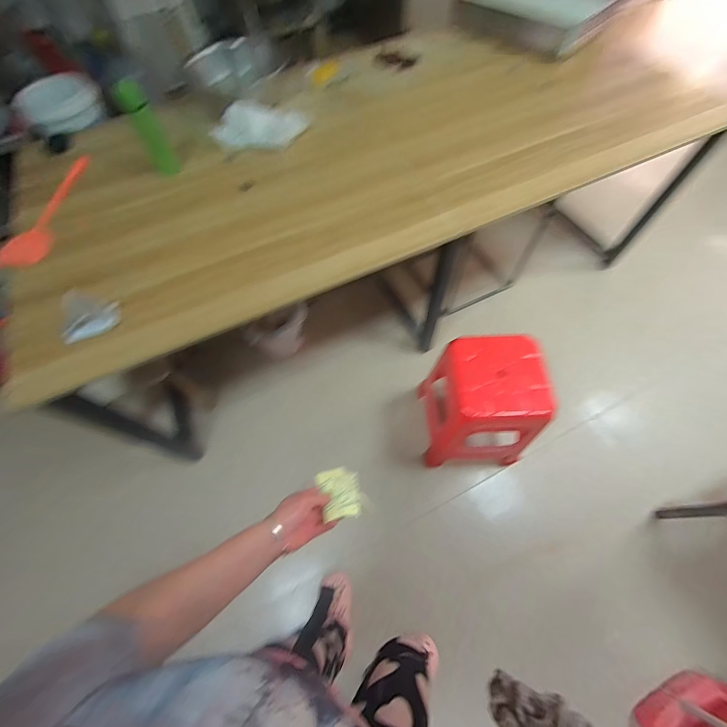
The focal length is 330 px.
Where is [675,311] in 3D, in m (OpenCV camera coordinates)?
(1.517, -0.253, 1.607)

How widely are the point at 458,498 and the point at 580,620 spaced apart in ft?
1.803

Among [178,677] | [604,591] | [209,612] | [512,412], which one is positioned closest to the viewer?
[178,677]

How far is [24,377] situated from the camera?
0.786m

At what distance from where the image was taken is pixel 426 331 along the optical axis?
4.799 ft

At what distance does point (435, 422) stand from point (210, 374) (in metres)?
0.960

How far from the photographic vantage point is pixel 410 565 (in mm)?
1250

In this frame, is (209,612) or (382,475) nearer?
(209,612)

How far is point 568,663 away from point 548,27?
99.02 inches

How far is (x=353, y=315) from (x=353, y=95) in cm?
92.4

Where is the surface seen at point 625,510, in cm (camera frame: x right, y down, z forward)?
(100.1, 56.1, 126.6)

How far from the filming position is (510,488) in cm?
137.2

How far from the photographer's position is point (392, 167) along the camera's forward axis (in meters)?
1.105

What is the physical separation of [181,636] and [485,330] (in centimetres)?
164.9

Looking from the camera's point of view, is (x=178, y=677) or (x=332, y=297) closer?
(x=178, y=677)

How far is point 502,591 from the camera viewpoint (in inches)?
49.39

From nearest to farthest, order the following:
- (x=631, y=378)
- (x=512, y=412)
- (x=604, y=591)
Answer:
1. (x=512, y=412)
2. (x=604, y=591)
3. (x=631, y=378)

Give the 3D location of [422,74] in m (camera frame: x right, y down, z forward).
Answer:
(0.249, -1.218, 1.395)

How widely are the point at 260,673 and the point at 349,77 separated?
73.48 inches

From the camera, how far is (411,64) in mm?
1420

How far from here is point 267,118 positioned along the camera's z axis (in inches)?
47.86

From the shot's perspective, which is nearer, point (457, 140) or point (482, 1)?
point (457, 140)

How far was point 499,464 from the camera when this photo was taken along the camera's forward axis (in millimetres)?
1345
